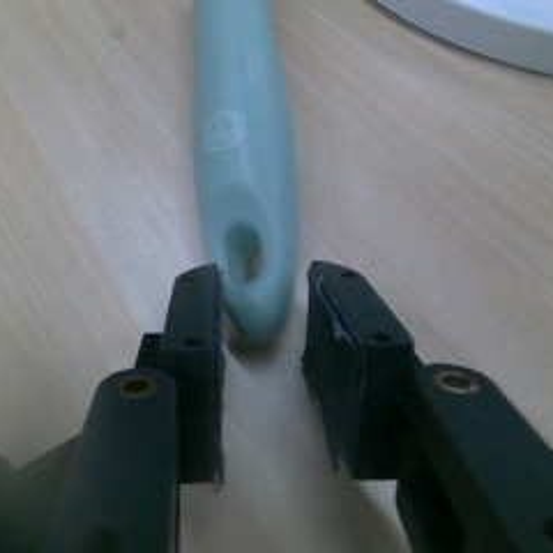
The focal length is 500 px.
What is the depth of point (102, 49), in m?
0.166
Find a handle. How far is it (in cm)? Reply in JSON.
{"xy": [243, 127], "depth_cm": 12.3}
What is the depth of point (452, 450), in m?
0.057
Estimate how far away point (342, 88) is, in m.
0.149
